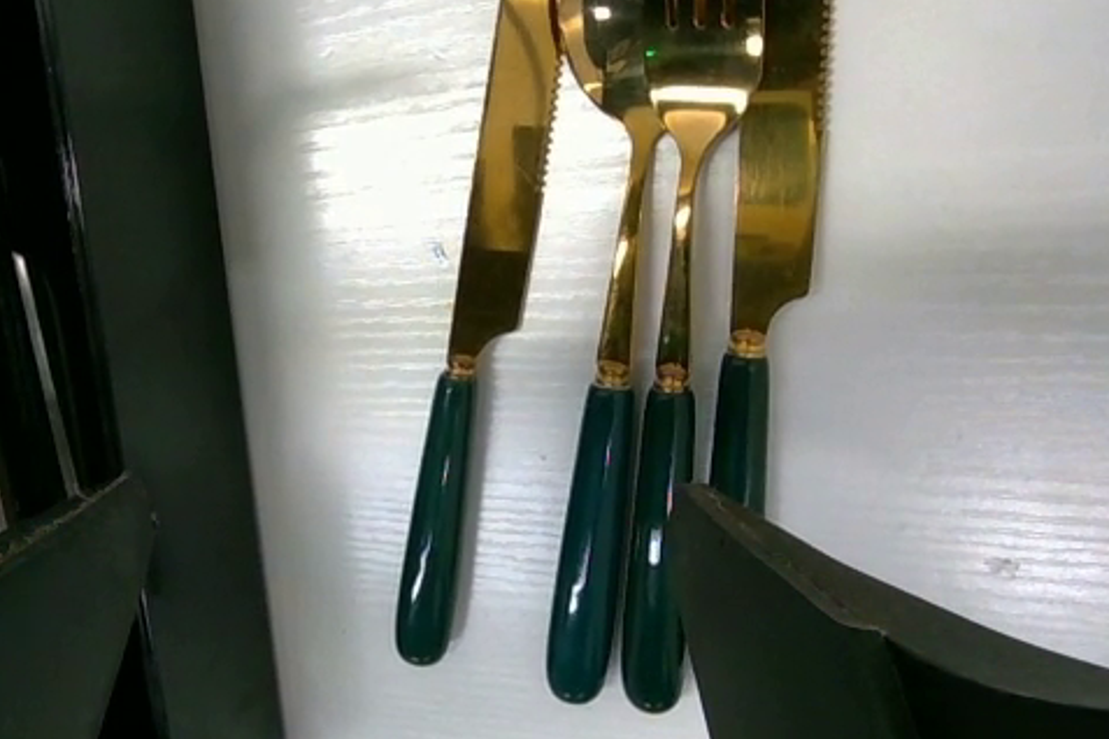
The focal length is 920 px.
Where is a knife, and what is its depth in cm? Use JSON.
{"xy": [526, 59], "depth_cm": 19.9}
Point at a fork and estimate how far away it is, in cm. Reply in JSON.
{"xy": [703, 1], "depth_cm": 17.7}
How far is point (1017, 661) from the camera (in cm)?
7.7
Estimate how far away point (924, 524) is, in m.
0.195
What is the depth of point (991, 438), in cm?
18.6
